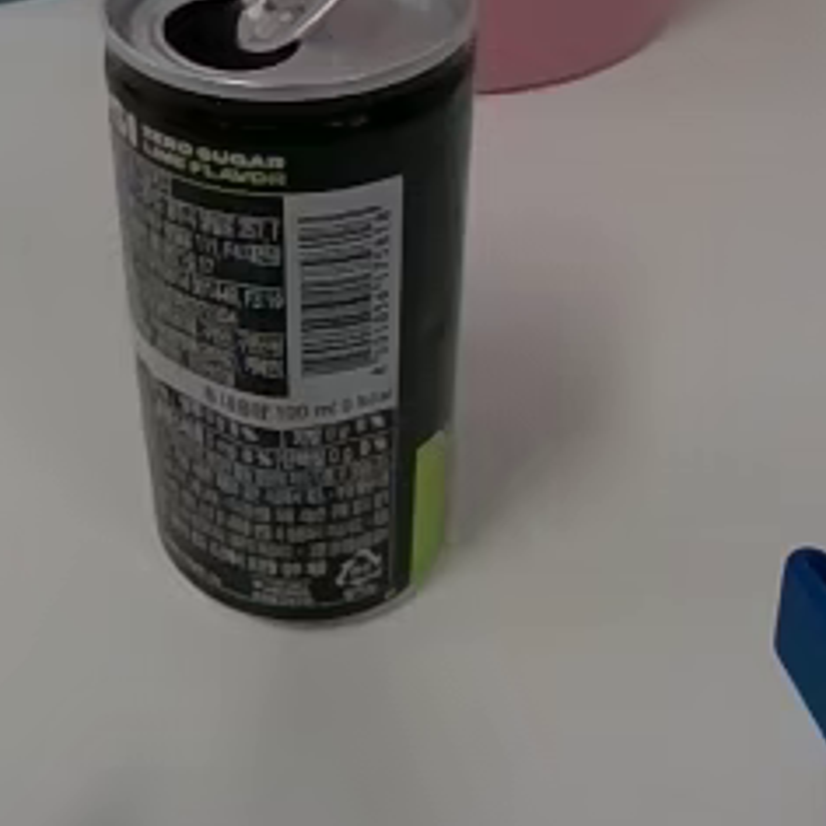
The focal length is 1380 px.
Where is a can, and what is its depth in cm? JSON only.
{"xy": [292, 162], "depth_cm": 17.7}
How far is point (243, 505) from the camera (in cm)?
21.4
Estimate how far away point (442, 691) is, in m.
0.216
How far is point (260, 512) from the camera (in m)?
0.214
